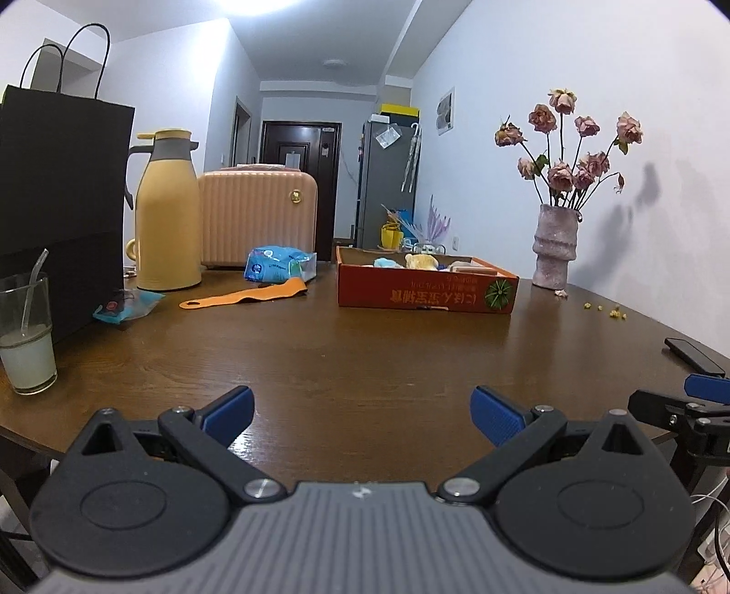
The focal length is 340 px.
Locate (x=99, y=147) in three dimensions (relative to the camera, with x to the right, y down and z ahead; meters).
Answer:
(-0.367, -0.219, 0.329)

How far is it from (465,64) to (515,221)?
1375mm

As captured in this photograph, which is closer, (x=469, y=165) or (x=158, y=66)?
(x=469, y=165)

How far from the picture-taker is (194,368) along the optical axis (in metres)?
0.318

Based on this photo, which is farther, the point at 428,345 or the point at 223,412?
the point at 428,345

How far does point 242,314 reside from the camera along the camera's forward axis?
48.5cm

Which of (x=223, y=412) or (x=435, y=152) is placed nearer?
(x=223, y=412)

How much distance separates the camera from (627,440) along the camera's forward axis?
6.9 centimetres

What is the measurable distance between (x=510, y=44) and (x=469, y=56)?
61.7 cm

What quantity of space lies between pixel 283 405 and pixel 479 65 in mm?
2273

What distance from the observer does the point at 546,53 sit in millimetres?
1009

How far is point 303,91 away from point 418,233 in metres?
3.038

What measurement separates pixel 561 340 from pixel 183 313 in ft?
1.939

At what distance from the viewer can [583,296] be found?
83.6 centimetres

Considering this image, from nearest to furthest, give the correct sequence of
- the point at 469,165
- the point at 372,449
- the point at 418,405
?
1. the point at 372,449
2. the point at 418,405
3. the point at 469,165

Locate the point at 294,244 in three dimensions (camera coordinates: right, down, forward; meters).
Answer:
(-0.160, -0.141, 0.771)

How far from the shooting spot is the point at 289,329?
447 mm

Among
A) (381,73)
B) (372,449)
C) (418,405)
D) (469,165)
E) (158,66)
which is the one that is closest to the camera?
(372,449)

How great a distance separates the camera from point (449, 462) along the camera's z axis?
0.221 m

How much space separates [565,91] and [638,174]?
13.13 inches

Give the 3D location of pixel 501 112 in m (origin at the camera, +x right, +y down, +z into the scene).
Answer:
(0.730, -1.025, 1.499)

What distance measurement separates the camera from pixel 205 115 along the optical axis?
94.11 inches

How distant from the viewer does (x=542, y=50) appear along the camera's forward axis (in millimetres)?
1030
